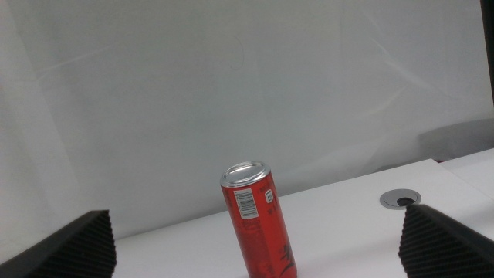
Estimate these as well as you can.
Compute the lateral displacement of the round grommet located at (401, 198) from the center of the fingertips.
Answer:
21.3cm right.
